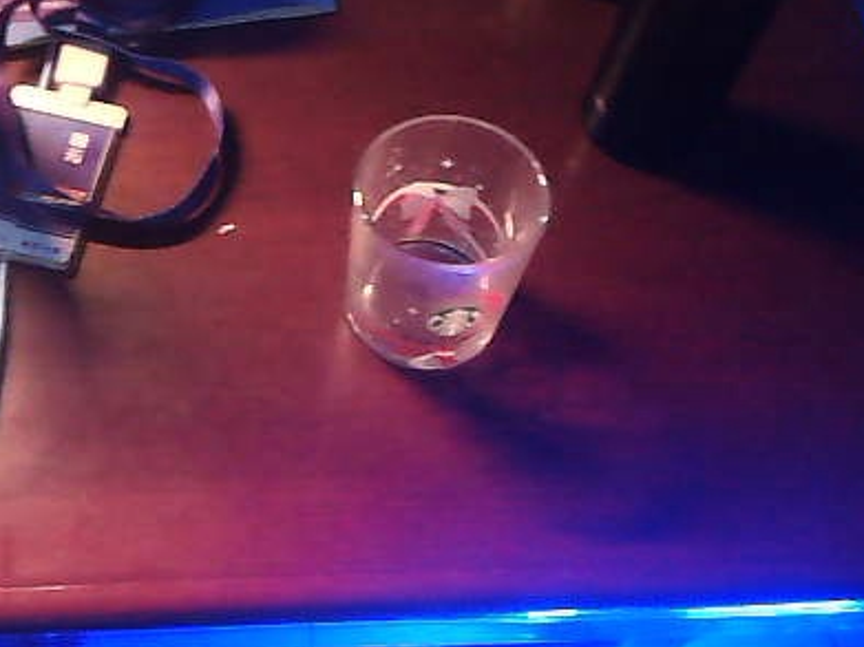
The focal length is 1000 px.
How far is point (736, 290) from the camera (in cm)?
49.2
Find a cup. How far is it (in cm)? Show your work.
Position in the image: (449, 213)
Edges: (374, 350), (488, 123)
Size in the image = sqrt((488 - 374)**2 + (350 - 123)**2) = 254 px
True size ~ 11.3 cm
Distance = focal length * true size / size in the image = 1000 * 11.3 / 254 = 44.5 cm
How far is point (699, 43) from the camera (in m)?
0.456
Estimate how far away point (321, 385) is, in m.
0.459
